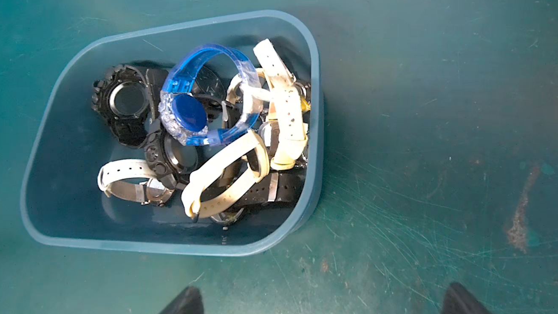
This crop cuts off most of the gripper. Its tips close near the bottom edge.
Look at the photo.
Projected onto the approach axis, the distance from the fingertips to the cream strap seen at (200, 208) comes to 11 cm.
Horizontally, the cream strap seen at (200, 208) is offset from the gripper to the left.
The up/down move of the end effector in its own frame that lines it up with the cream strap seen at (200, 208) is 5 cm down.
